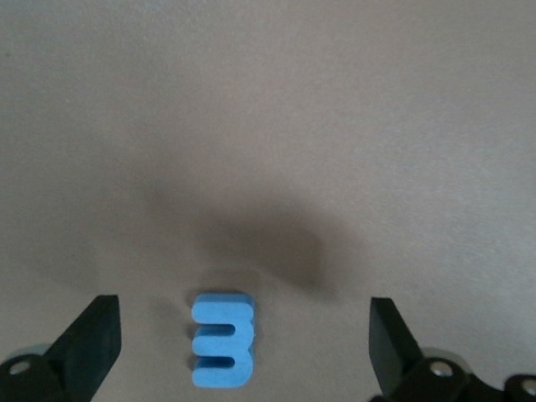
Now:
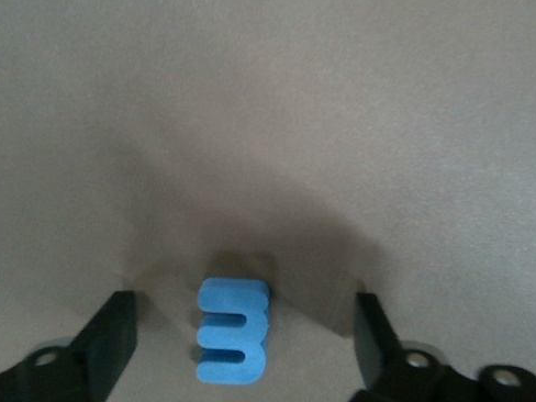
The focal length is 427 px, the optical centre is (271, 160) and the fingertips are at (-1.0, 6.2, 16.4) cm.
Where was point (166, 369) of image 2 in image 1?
[165, 377]
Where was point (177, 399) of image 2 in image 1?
out of view
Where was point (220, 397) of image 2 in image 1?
[214, 400]
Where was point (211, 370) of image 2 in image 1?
[205, 376]
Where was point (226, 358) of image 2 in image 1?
[218, 364]
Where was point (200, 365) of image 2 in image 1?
[195, 371]
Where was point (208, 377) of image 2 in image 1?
[202, 382]
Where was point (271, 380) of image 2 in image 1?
[259, 383]
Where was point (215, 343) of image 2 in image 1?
[208, 351]
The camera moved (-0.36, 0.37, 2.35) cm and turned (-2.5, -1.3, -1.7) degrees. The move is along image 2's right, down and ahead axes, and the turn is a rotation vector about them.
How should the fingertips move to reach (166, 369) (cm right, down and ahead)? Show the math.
In image 1: (165, 377)
Lens distortion: small
Corrected for the turn = (165, 377) rotated by (2.5, 1.3, 1.7) degrees = (171, 350)
Disparity in y = 350 - 369 = -19 px
Pixels from centre = 350 - 160 = 190 px
Depth = (focal length · move down - pixels from centre · move ahead) / disparity = (427 · 0.37 - 190 · 2.35) / (-19) = (157.99 - 446.5) / (-19) = -288.51 / (-19) = 15.2 cm
Right of the camera = (x - centre x) · depth / focal length = (166 - 271) · 15.2 / 427 = -3.7 cm
Down from the camera = (y - centre y) · depth / focal length = (369 - 160) · 15.2 / 427 = 7.4 cm
From the fingertips = (right, down, depth) - fingertips = (-3.7, 7.4, 15.2) - (-1.0, 6.2, 16.4) = (-2.7, 1.2, -1.2) cm
Would closing now pinch that exact spot? maybe
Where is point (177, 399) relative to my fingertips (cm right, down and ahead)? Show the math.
In image 1: out of view, so can't triangulate
Depth ≈ 15.7 cm
Right of the camera = (x - centre x) · depth / focal length = (177 - 271) · 15.7 / 427 = -3.5 cm
Down from the camera = (y - centre y) · depth / focal length = (399 - 160) · 15.7 / 427 = 8.8 cm
From the fingertips = (right, down, depth) - fingertips = (-3.5, 8.8, 15.7) - (-1.0, 6.2, 16.4) = (-2.5, 2.6, -0.7) cm
Would closing now pinch that exact spot? no
